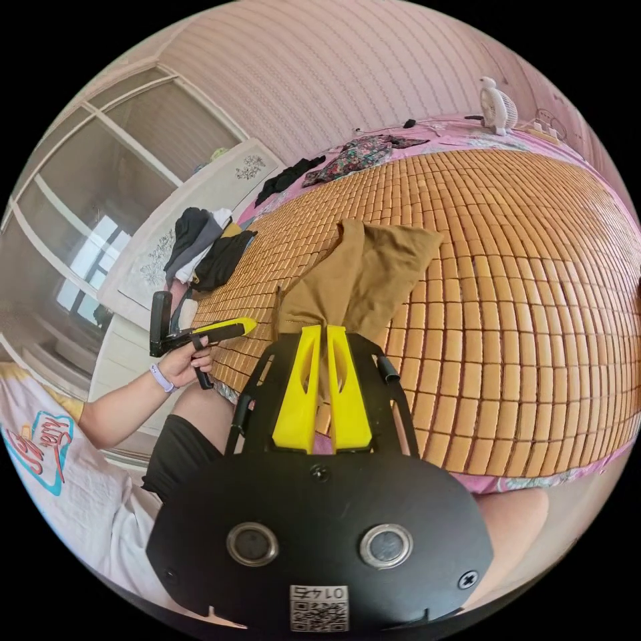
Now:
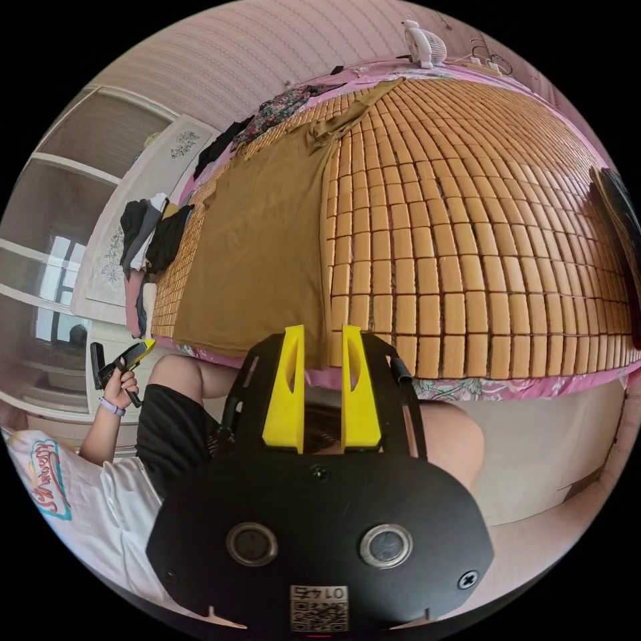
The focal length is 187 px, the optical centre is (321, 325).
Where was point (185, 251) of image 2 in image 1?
[243, 279]
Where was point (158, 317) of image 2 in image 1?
hidden
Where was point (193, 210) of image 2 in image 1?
[255, 237]
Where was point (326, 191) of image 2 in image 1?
[461, 267]
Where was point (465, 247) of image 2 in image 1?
[582, 358]
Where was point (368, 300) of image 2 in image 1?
[516, 408]
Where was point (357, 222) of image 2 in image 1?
[504, 316]
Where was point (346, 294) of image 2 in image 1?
[496, 399]
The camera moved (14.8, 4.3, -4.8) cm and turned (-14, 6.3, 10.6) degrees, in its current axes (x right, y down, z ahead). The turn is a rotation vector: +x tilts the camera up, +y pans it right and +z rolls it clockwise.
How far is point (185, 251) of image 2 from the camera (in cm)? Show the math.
In image 1: (243, 279)
Lens distortion: too large to triangulate
Depth ≈ 56.3 cm
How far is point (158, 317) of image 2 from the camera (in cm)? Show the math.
In image 1: hidden, so can't triangulate
Depth ≈ 63.0 cm
